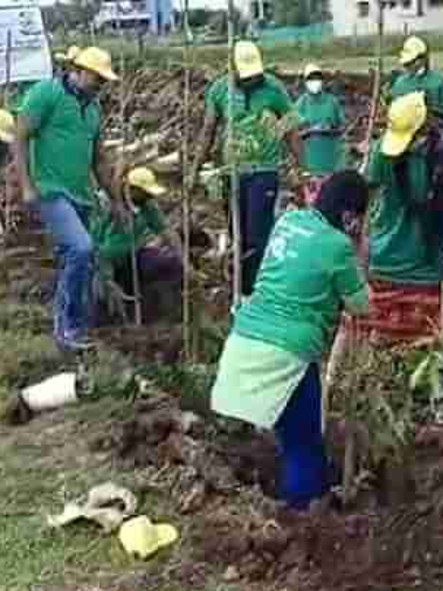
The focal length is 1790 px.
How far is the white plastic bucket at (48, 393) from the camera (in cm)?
826.6
